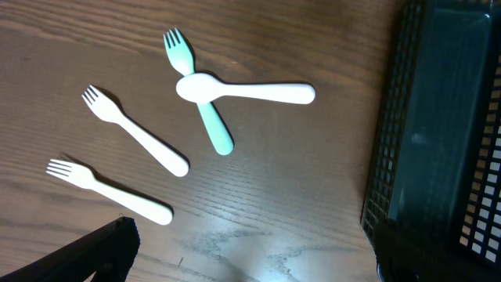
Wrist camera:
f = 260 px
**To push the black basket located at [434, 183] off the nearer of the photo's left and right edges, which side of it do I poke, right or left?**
left

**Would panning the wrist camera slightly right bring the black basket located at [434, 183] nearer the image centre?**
yes

